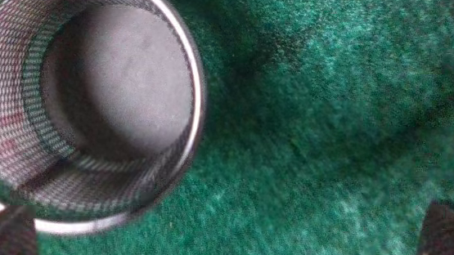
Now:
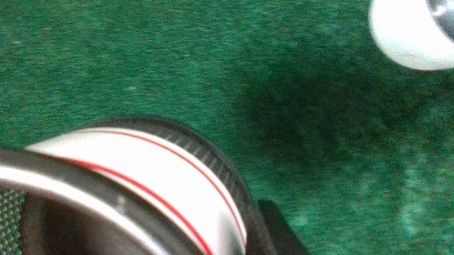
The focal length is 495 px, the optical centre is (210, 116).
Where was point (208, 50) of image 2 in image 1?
out of view
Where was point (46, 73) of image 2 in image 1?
out of view
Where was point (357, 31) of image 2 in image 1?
out of view
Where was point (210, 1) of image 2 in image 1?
out of view
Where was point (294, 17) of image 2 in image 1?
out of view
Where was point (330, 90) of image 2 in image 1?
out of view
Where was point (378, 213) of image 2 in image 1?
on the gripper
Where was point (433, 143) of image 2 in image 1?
out of view
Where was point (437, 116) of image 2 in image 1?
out of view
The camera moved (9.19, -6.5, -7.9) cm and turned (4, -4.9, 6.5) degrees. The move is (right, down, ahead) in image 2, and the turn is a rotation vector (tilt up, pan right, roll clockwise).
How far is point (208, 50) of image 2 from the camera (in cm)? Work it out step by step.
In image 1: out of view, so can't triangulate
Estimated depth ≈ 32.5 cm
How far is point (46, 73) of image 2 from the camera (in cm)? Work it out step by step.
In image 1: out of view, so can't triangulate
Estimated depth ≈ 33.3 cm
